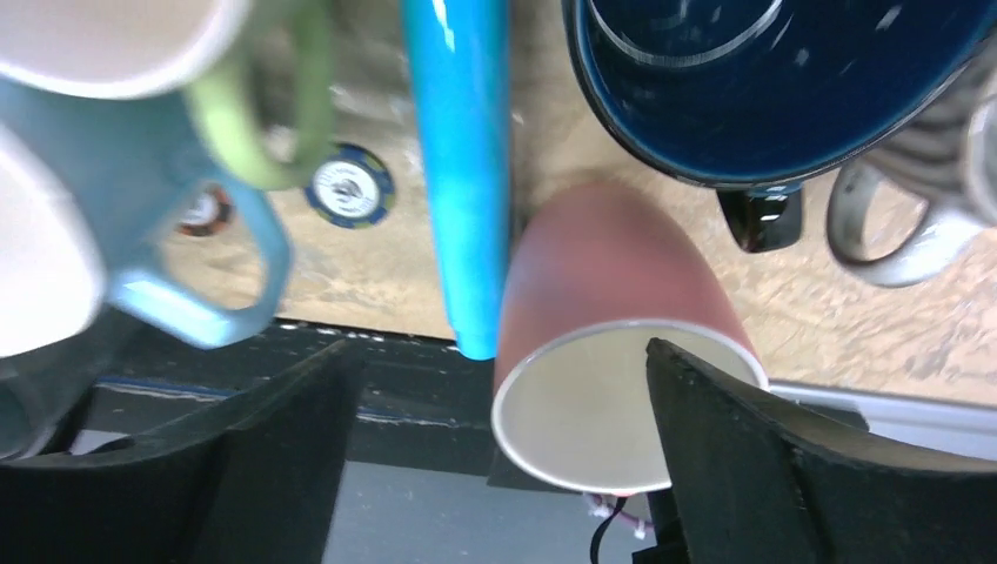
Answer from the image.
Prompt: Left or right of the gripper: the pink mug?
Response: Right.

Prompt: How much does the wrist need to advance for the fingertips to be even with the pink mug? A rough figure will do.
Response: 23 millimetres.

